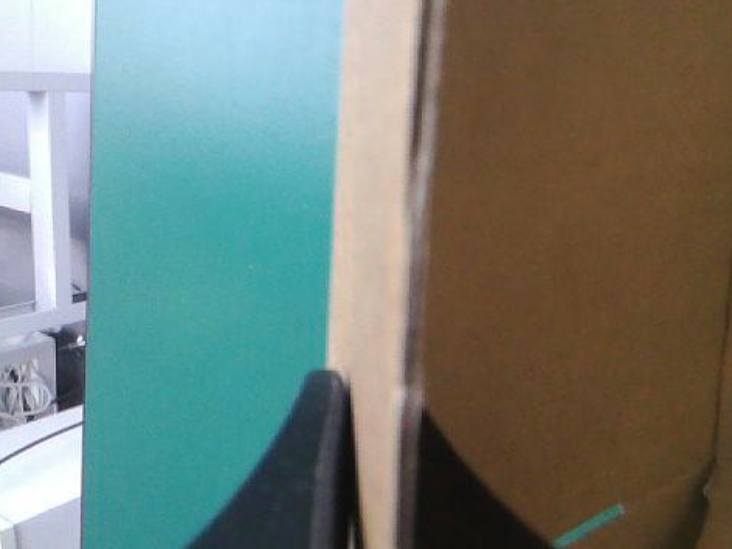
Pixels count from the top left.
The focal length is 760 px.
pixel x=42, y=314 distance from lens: 4.5 feet.
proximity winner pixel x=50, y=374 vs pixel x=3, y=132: Pixel x=50, y=374.
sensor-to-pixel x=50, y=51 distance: 5.7 feet.
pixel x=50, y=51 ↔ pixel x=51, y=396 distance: 2.6 feet.
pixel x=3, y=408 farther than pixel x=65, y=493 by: 1.6 feet.
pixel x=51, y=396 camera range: 5.0 feet.
